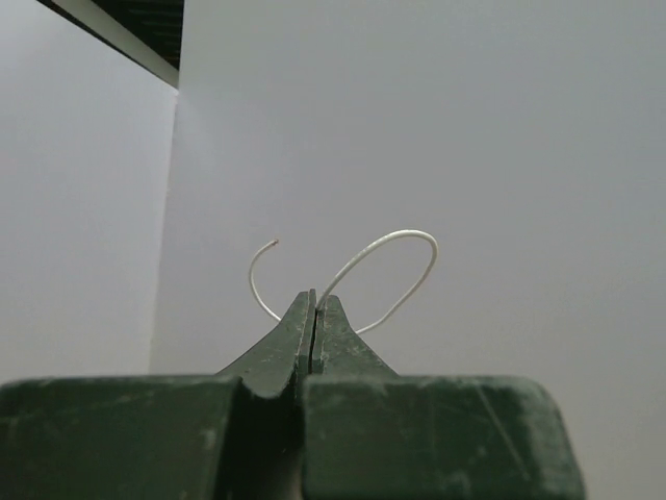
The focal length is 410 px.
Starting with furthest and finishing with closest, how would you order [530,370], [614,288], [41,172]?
[530,370] > [614,288] > [41,172]

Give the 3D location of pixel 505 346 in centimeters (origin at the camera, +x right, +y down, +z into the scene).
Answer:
(19.7, 10.5, 47.2)

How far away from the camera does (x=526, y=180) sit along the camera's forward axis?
0.452m

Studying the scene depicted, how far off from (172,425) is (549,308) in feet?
1.629

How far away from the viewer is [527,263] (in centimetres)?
45.8

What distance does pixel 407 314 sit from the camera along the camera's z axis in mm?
502

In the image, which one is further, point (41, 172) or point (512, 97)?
point (512, 97)

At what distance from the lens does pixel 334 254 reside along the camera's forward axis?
51.5 cm

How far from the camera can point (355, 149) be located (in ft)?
1.630

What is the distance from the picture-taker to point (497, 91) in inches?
17.83

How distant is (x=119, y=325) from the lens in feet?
1.697

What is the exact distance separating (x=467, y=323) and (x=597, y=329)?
5.39 inches

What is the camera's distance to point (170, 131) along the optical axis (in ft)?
1.850

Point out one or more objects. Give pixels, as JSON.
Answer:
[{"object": "white cable", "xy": [410, 232]}]

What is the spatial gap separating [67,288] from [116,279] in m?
0.068

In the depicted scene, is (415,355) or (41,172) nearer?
(41,172)

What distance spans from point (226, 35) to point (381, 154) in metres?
0.258

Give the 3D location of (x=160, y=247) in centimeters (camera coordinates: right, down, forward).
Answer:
(-24.8, -1.2, 57.5)
